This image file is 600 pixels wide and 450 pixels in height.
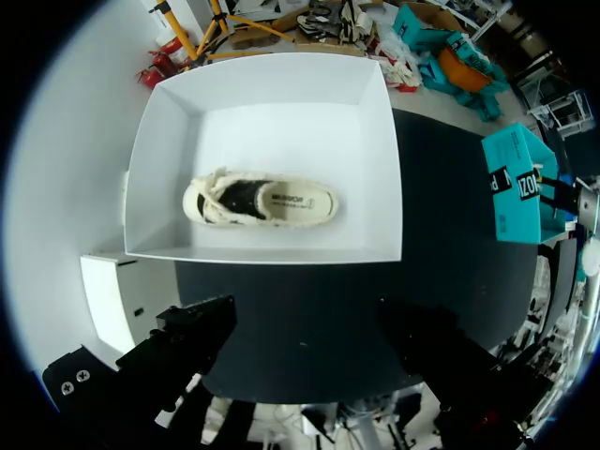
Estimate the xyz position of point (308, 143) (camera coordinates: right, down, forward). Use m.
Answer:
(0.005, -0.160, 0.341)

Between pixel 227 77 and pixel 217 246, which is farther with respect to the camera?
pixel 217 246

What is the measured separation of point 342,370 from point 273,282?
0.829 feet

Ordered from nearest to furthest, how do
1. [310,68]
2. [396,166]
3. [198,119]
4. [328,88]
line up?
[396,166] < [310,68] < [328,88] < [198,119]

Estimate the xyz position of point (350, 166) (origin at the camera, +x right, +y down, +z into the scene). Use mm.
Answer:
(81, -117, 343)

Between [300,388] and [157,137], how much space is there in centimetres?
59.5

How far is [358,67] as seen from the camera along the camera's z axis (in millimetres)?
224

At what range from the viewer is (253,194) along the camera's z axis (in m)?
0.264

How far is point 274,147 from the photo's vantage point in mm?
340

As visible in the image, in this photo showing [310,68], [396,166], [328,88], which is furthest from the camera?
[328,88]

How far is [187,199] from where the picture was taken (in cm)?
28.8

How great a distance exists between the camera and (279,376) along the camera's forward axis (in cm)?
34.7

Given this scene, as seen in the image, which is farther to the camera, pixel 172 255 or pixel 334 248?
pixel 334 248

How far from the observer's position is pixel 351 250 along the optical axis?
0.318 meters

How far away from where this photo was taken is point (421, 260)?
0.348 m

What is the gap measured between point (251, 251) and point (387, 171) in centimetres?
23.2

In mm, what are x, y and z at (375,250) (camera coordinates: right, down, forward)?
(104, 30, 284)

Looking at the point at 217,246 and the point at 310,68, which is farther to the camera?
the point at 217,246

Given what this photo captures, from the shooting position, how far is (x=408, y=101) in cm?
110.0

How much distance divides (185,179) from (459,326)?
2.400 ft

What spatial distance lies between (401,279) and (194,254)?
36.4 centimetres

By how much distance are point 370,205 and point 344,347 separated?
0.920 ft

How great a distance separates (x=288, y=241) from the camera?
1.125 feet
